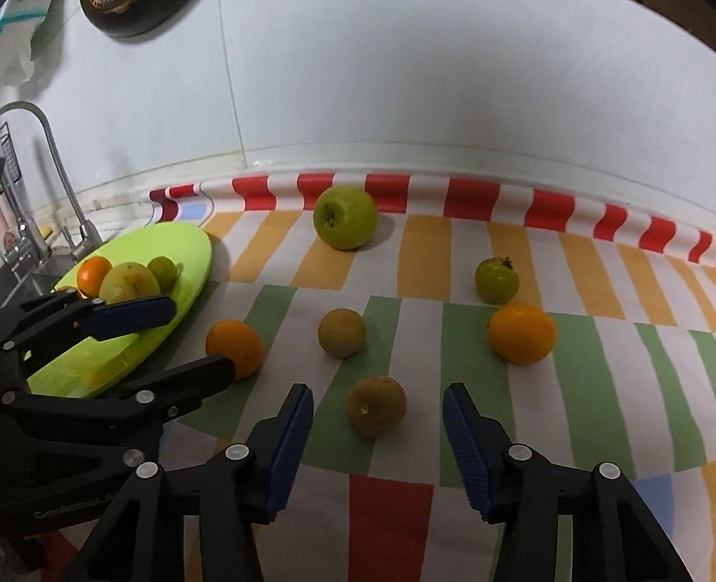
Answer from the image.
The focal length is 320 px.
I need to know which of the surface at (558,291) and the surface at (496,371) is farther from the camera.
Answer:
The surface at (558,291).
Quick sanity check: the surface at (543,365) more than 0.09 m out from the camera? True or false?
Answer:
true
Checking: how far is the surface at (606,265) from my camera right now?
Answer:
About 0.213 m from the camera.
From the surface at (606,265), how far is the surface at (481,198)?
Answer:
It comes to 0.127 m.
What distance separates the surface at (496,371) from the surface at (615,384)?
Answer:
Around 0.079 m, point to point.
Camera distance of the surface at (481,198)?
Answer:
About 0.252 m.
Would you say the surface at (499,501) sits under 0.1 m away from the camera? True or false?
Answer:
true
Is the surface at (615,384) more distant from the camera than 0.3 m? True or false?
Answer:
false
